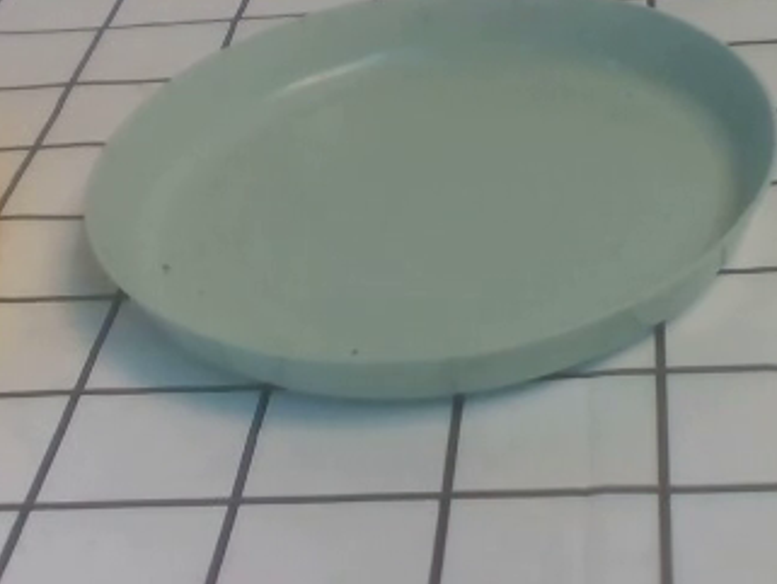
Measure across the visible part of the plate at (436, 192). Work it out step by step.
Real span: about 18.4 cm
Opposite edges: (91, 237), (776, 151)
Span in the image = sqrt((776 - 91)^2 + (237 - 151)^2) = 690 px
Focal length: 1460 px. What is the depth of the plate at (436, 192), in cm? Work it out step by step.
Depth = focal length * real span / span in the image = 1460 * 18.4 / 690 = 38.9 cm
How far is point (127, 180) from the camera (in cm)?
41.5
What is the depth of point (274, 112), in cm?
45.4
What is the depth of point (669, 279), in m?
0.355
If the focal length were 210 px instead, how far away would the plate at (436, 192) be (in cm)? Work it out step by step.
Depth = focal length * real span / span in the image = 210 * 18.4 / 690 = 5.6 cm
